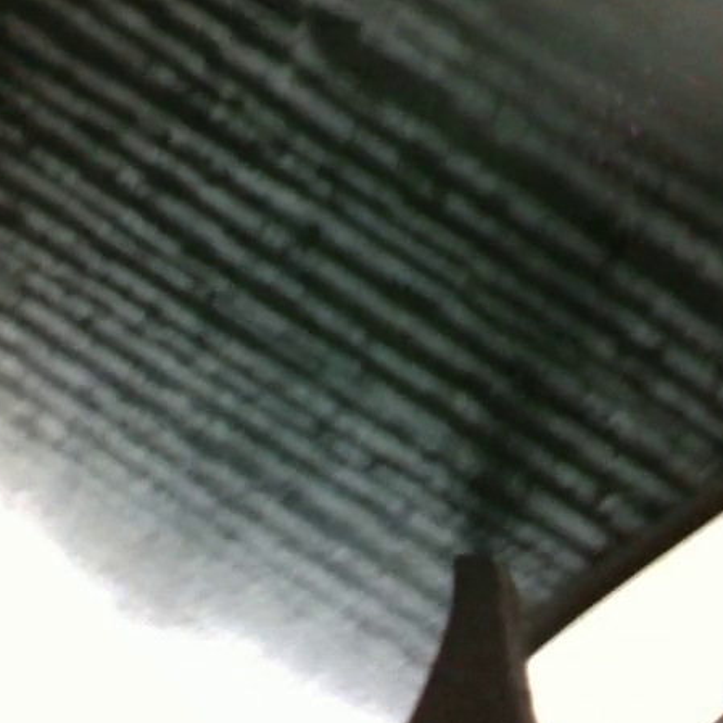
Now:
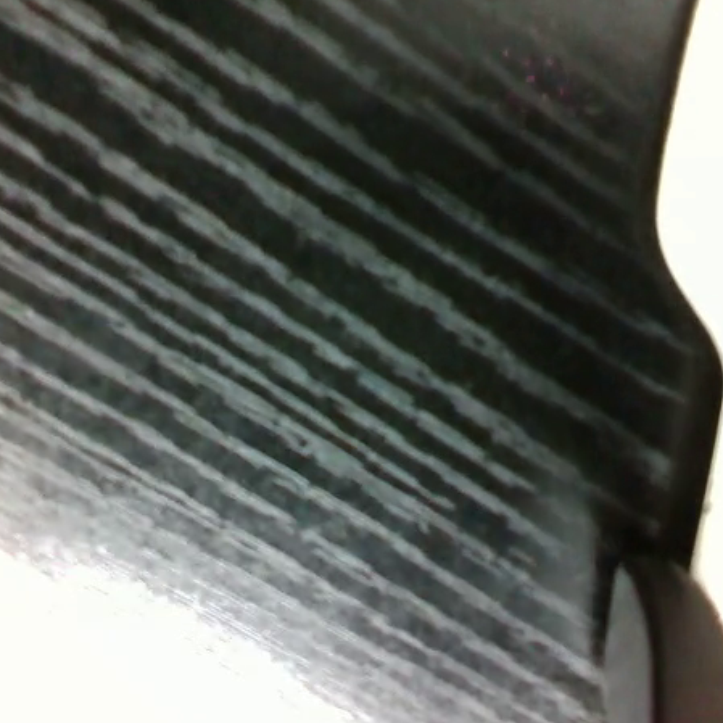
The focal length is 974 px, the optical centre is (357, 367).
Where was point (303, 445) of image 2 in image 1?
[613, 413]
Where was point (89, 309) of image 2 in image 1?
[429, 291]
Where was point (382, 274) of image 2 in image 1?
[694, 254]
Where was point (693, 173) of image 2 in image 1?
out of view
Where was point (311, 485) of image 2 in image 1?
[619, 451]
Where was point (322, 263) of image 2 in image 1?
[639, 245]
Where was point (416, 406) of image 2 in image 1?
[721, 377]
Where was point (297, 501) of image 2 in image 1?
[605, 466]
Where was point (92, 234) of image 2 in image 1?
[436, 224]
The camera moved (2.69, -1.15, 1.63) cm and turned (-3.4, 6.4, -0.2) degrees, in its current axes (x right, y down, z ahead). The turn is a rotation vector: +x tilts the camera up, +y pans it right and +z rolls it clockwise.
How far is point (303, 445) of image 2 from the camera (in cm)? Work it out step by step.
Match in image 1: (613, 413)
Lens distortion: small
Corrected for the turn = (613, 413) rotated by (3.4, -6.4, 0.2) degrees = (499, 355)
Parallax in x = 499 - 303 = 196 px
Pixels from centre = 499 - 357 = 142 px
Depth = (focal length * move right - pixels from centre * move ahead) / parallax = (974 * 2.69 - 142 * 1.63) / 196 = (2620.06 - 231.46) / 196 = 2388.6 / 196 = 12.2 cm
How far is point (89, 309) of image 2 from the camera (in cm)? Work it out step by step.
Match in image 1: (429, 291)
Lens distortion: small
Corrected for the turn = (429, 291) rotated by (3.4, -6.4, 0.2) degrees = (321, 233)
Parallax in x = 321 - 89 = 232 px
Pixels from centre = 321 - 357 = -36 px
Depth = (focal length * move right - pixels from centre * move ahead) / parallax = (974 * 2.69 - (-36) * 1.63) / 232 = (2620.06 - (-58.68)) / 232 = 2678.74 / 232 = 11.5 cm
